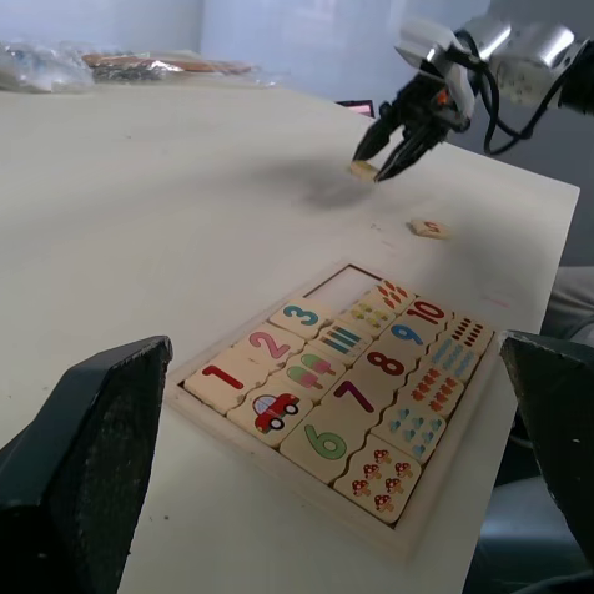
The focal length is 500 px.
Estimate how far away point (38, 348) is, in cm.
23.1
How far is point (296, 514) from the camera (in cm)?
18.9
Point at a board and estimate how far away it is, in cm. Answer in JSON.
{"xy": [322, 408], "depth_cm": 23.6}
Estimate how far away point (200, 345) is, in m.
0.259
